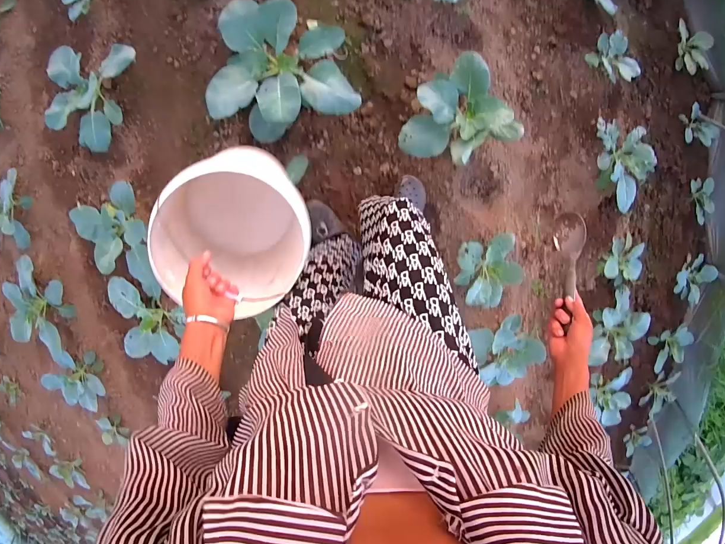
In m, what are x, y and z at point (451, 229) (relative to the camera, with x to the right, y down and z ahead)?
(0.310, -0.146, 1.229)

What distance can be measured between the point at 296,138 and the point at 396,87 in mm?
360

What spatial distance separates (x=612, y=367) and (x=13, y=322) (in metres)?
2.817

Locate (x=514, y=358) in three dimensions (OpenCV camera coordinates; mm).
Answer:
(593, 338, 1301)

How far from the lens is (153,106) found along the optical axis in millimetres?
998

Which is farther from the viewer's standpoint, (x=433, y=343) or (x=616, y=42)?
(x=616, y=42)

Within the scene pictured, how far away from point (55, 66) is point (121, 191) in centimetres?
53.3

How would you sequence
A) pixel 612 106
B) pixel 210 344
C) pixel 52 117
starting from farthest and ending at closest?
pixel 612 106, pixel 52 117, pixel 210 344

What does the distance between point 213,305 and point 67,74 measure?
1.028m

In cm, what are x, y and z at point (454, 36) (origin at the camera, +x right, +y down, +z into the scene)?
(32.1, -76.5, 98.2)

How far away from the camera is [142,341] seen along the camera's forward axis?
1168 mm

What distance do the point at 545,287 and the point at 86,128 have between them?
5.987 ft

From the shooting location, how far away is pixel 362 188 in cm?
119.0

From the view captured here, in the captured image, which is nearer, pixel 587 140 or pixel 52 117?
pixel 52 117

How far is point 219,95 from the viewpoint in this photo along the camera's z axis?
856mm

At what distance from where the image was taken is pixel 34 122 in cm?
87.9

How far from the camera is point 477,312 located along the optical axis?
133.7 cm

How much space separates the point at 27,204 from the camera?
961 millimetres

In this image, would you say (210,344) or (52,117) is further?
(52,117)

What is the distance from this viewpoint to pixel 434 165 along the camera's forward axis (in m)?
1.128

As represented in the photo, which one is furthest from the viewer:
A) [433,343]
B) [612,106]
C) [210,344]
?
[612,106]

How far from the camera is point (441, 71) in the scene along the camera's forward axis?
990mm

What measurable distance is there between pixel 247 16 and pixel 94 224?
82.4 cm
